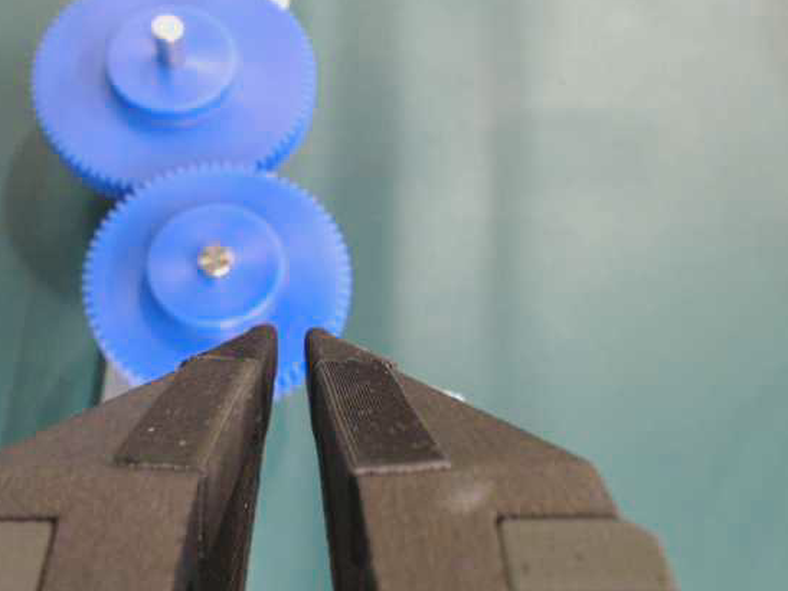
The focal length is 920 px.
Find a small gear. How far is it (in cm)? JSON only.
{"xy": [167, 69], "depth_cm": 37.9}
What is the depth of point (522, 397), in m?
0.399
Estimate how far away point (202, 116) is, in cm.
38.1
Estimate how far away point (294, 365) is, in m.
0.336
